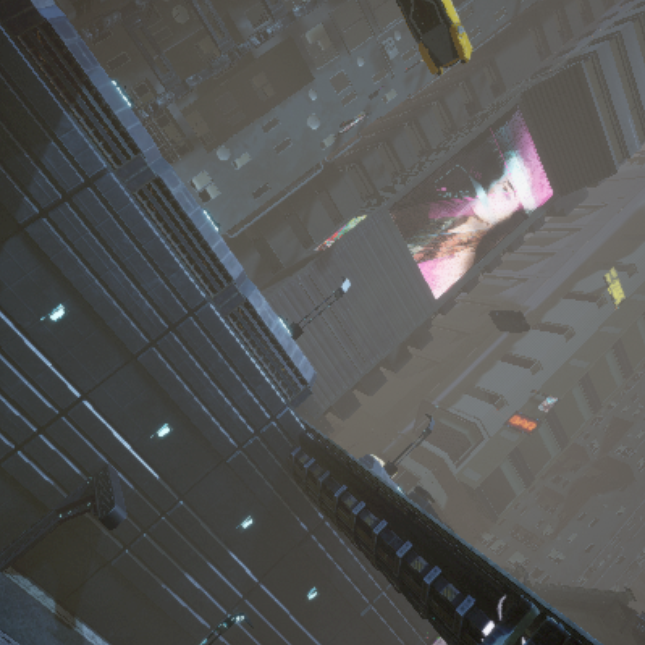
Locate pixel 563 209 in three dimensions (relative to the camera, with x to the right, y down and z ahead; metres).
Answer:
(22.17, -10.41, 48.92)

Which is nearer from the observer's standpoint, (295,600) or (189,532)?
(189,532)

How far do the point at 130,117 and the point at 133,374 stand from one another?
32.0 feet

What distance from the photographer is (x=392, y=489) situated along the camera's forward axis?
56.2ft

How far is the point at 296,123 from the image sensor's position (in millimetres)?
34398

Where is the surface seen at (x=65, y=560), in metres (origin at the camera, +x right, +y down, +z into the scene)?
(-10.11, 9.34, 19.79)

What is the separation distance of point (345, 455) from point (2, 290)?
1393 cm

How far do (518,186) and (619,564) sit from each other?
4664cm

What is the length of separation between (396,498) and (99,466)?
11.4 meters

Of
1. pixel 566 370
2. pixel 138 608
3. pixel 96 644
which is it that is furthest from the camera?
pixel 566 370

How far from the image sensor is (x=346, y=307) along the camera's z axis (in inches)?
1438

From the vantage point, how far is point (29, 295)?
17.9 m

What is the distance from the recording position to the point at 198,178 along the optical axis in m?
32.1

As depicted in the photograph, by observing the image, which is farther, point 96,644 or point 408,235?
point 408,235

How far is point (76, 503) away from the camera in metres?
18.6

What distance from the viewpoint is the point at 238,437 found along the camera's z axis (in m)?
22.1

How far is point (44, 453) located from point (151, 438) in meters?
3.87

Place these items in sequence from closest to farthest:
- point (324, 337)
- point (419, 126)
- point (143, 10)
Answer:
point (143, 10)
point (324, 337)
point (419, 126)

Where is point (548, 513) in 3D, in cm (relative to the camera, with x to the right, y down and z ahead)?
(2907, 2469, 6770)

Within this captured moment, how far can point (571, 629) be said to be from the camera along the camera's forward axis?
11.6 metres

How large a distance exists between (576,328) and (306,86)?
4314cm

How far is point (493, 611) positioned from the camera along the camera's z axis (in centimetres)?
1311

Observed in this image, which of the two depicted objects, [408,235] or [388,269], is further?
[408,235]
